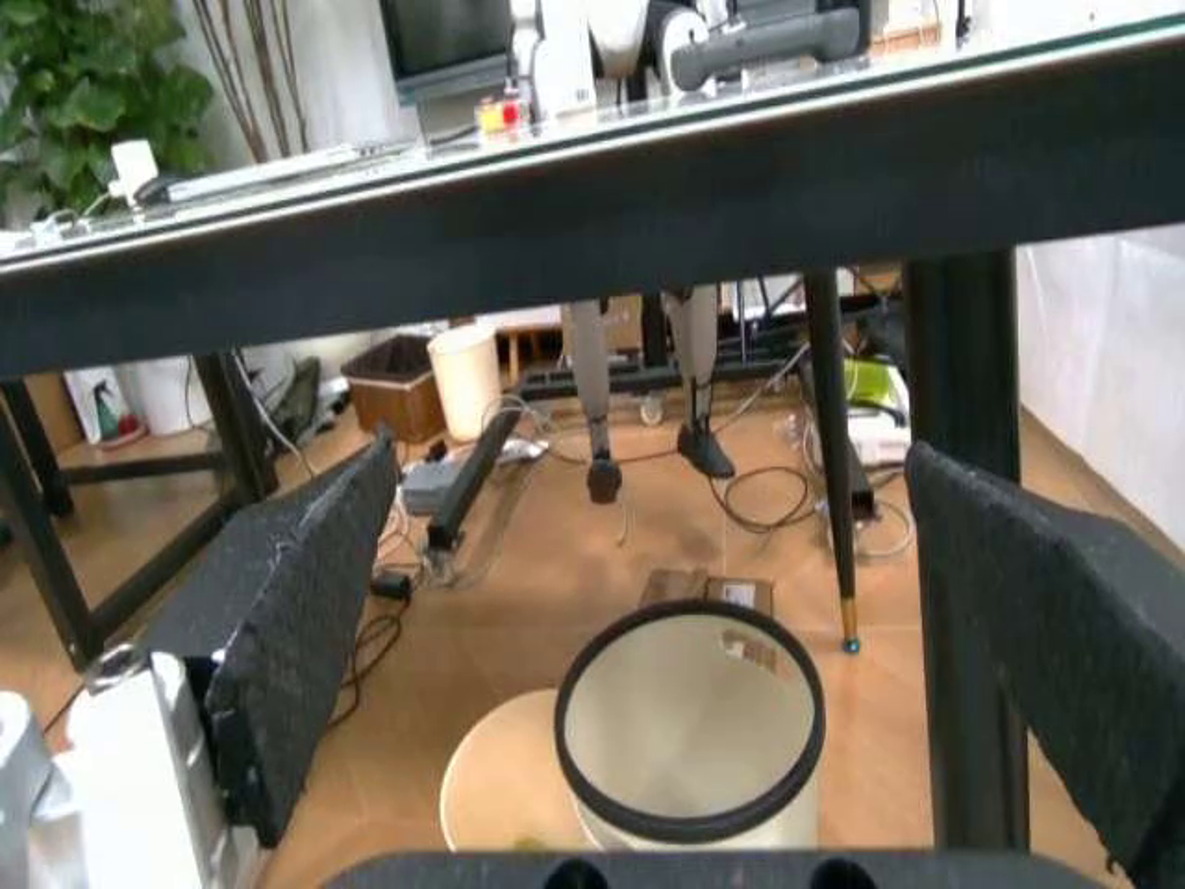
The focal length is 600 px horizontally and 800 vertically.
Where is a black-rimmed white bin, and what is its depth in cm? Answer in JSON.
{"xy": [689, 712], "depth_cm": 62.6}
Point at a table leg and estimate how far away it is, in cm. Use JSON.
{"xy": [960, 297], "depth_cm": 24.9}
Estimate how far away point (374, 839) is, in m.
0.97
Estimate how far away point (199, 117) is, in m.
2.59
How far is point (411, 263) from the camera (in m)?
0.24
